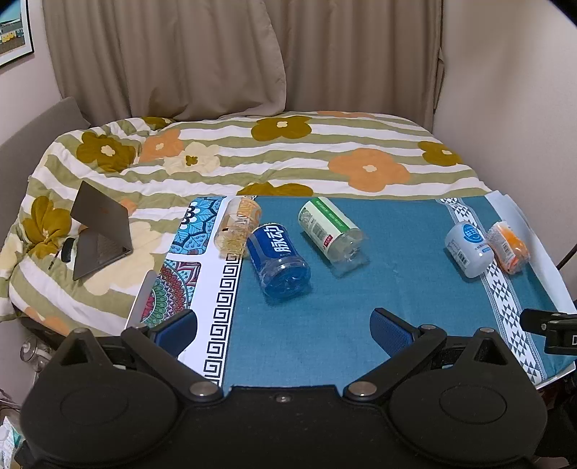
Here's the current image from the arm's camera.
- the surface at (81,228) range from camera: 77 cm
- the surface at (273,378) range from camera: 29 cm
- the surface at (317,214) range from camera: 38 cm
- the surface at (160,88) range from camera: 121 cm
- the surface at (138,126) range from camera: 123 cm
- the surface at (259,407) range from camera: 6 cm
